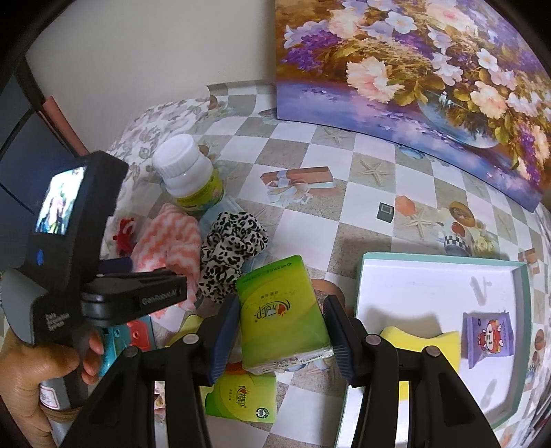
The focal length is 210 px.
1. Checking: how far is the white box lid tray at (430, 276) from the surface at (168, 335)?
A) 8.2 cm
B) 15.9 cm
C) 30.7 cm
C) 30.7 cm
2. Checking: how far is the green tissue pack at (282, 310) from the surface at (302, 380)?
A) 8.2 cm
B) 5.6 cm
C) 12.1 cm
C) 12.1 cm
3. Checking: how far is the surface at (328, 216) from the surface at (272, 225)?
A) 1.5 cm
B) 3.2 cm
C) 6.7 cm
D) 14.0 cm
C) 6.7 cm
4. Checking: how far is the surface at (297, 94) from the surface at (170, 301)?
A) 110.3 cm
B) 50.1 cm
C) 33.8 cm
D) 74.3 cm
C) 33.8 cm
5. Depth reading at the white box lid tray at (430, 276)?
A) 19.3 cm
B) 37.6 cm
C) 73.6 cm
D) 9.9 cm
A) 19.3 cm
